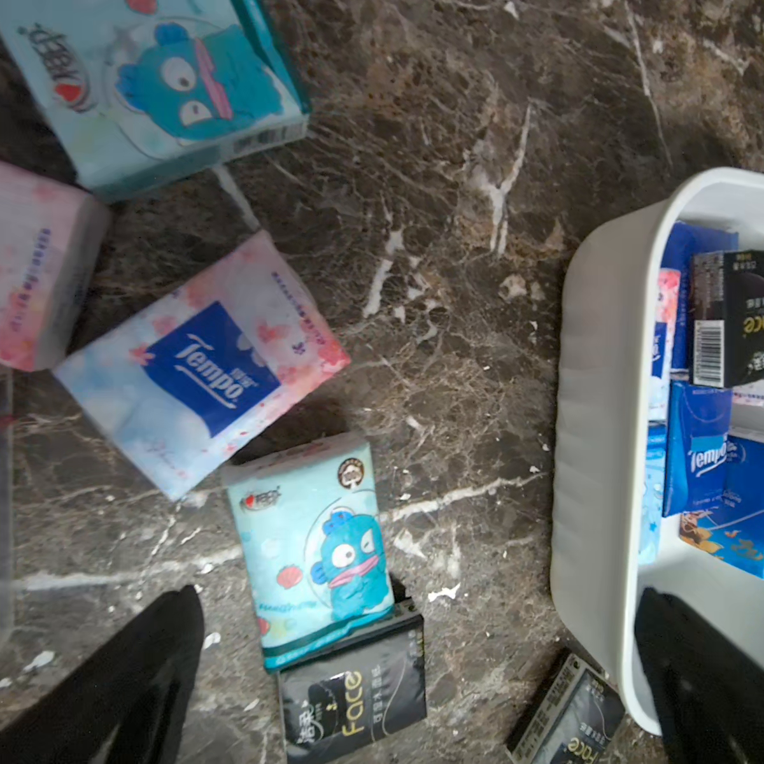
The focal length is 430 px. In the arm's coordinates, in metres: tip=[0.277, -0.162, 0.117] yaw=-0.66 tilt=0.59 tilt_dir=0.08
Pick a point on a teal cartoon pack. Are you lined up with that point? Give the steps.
Teal cartoon pack: at (301, 495)
Spot straight below the gripper: (341, 499)
Gap right in the image ≈ -0.014 m
Gap up in the image ≈ 0.004 m
Image right, in the arm's axes = (cos(yaw), sin(yaw)) = (cos(-0.66), sin(-0.66)) = (0.790, -0.613)
Image up, in the arm's axes = (-sin(yaw), cos(yaw)) = (0.613, 0.790)
Move = gap right × image right + gap up × image up = -0.014 × (0.790, -0.613) + 0.004 × (0.613, 0.790) = (-0.009, 0.012) m
Goal = tip + move = (0.277, -0.162) + (-0.009, 0.012) = (0.268, -0.150) m
Distance to move = √((-0.009)² + 0.012²) = 0.015 m
Lined up (within 0.02 m)? 0.015 < 0.02, so yes
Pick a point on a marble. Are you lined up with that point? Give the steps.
Marble: at (509, 120)
Spot straight below the gripper: (341, 499)
Gap right in the image ≈ 0.093 m
Gap up in the image ≈ 0.154 m
Image right, in the arm's axes = (cos(yaw), sin(yaw)) = (cos(-0.66), sin(-0.66)) = (0.790, -0.613)
Image up, in the arm's axes = (-sin(yaw), cos(yaw)) = (0.613, 0.790)
Move = gap right × image right + gap up × image up = 0.093 × (0.790, -0.613) + 0.154 × (0.613, 0.790) = (0.168, 0.065) m
Goal = tip + move = (0.277, -0.162) + (0.168, 0.065) = (0.445, -0.097) m
Distance to move = √(0.168² + 0.065²) = 0.180 m
Lined up (within 0.02 m)? 0.180 ≥ 0.02, so no
